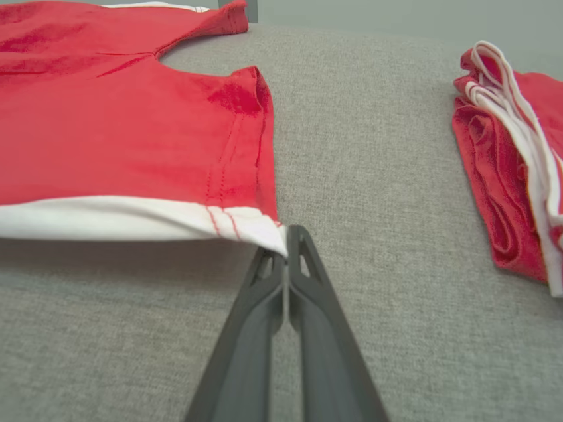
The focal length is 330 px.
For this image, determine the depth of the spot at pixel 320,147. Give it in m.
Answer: 0.18 m
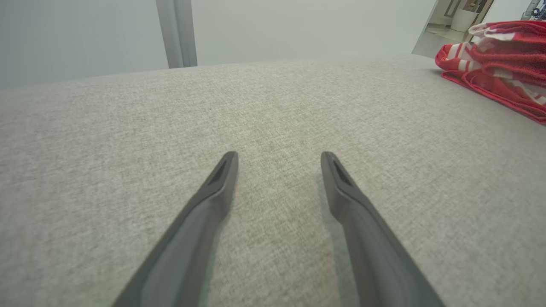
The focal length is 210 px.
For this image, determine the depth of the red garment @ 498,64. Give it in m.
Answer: 0.22 m
